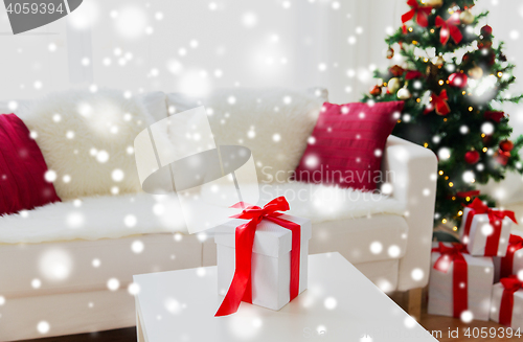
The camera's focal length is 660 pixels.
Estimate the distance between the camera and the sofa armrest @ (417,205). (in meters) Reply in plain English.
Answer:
It's 2.25 m away.
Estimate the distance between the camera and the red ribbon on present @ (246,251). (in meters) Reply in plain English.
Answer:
It's 1.52 m away.
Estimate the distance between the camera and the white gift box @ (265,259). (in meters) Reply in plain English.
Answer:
It's 1.53 m away.
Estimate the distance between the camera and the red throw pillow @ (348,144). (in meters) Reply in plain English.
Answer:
It's 2.44 m away.
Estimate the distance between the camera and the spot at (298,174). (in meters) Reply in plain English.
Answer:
It's 2.56 m away.
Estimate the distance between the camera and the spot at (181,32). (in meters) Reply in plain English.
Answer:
It's 3.21 m away.
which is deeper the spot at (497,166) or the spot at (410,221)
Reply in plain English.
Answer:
The spot at (497,166), by depth.
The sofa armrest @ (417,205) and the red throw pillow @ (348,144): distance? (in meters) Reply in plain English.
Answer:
About 0.35 m apart.
